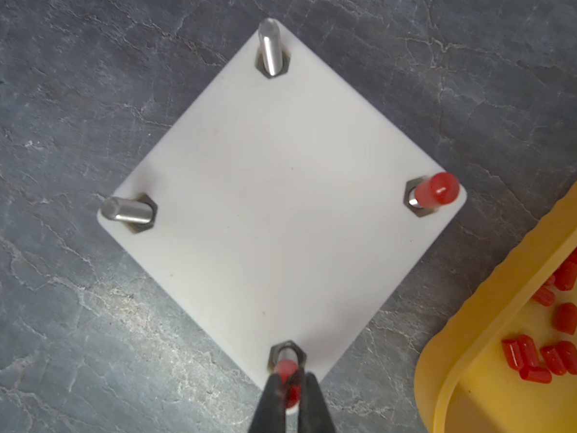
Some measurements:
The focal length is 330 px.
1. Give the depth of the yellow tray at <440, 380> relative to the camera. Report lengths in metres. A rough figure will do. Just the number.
0.17
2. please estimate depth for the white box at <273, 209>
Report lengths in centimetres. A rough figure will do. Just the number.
13
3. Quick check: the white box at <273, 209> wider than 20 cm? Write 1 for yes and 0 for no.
0
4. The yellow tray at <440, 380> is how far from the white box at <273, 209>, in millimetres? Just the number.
125
